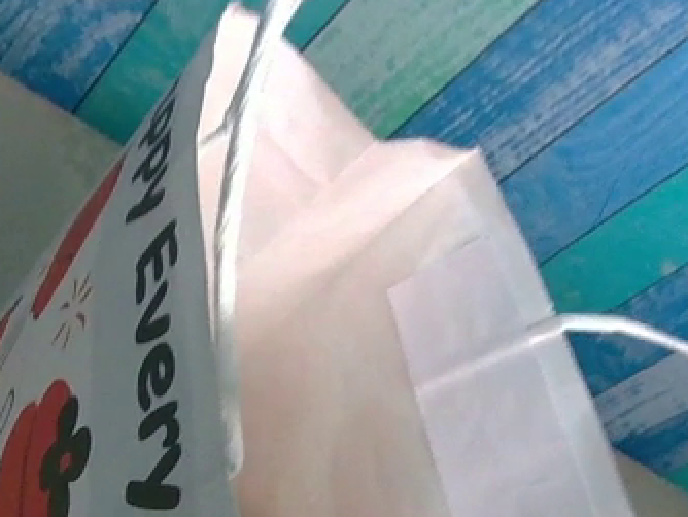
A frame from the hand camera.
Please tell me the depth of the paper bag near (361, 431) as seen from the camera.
roughly 11.2 inches
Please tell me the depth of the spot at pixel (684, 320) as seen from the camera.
roughly 29.8 inches
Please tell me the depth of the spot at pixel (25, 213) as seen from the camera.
roughly 18.8 inches
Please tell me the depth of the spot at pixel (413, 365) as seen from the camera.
roughly 10.8 inches
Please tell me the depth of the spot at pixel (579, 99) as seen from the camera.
roughly 23.2 inches
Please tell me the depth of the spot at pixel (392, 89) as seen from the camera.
roughly 22.7 inches
